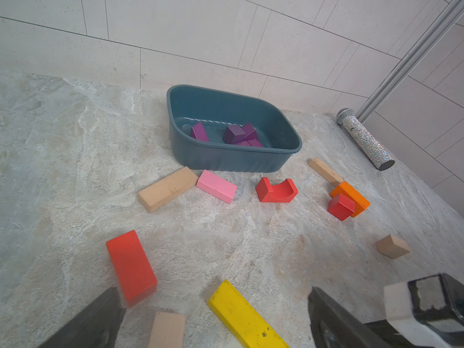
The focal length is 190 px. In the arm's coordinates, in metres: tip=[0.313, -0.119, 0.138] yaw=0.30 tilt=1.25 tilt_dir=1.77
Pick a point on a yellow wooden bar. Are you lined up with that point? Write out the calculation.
Yellow wooden bar: pixel (246, 319)
Spot straight below the gripper: (182, 331)
Error right in the picture ≈ 0.066 m
Error up in the picture ≈ 0.012 m
Picture right, in the arm's axes = (cos(yaw), sin(yaw)) = (cos(0.30), sin(0.30)) = (0.955, 0.296)
Picture up, in the arm's axes = (-sin(yaw), cos(yaw)) = (-0.296, 0.955)
Move = error right × picture right + error up × picture up = 0.066 × (0.955, 0.296) + 0.012 × (-0.296, 0.955) = (0.059, 0.031) m
New position = tip + move = (0.313, -0.119) + (0.059, 0.031) = (0.372, -0.088) m
Distance to move = √(0.059² + 0.031²) = 0.067 m
Lined up (within 0.02 m)? 0.067 ≥ 0.02, so no
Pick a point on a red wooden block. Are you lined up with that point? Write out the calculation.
Red wooden block: pixel (131, 265)
Spot straight below the gripper: (182, 331)
Error right in the picture ≈ -0.058 m
Error up in the picture ≈ 0.048 m
Picture right, in the arm's axes = (cos(yaw), sin(yaw)) = (cos(0.30), sin(0.30)) = (0.955, 0.296)
Picture up, in the arm's axes = (-sin(yaw), cos(yaw)) = (-0.296, 0.955)
Move = error right × picture right + error up × picture up = -0.058 × (0.955, 0.296) + 0.048 × (-0.296, 0.955) = (-0.070, 0.029) m
New position = tip + move = (0.313, -0.119) + (-0.070, 0.029) = (0.243, -0.090) m
Distance to move = √((-0.070)² + 0.029²) = 0.076 m
Lined up (within 0.02 m)? 0.076 ≥ 0.02, so no
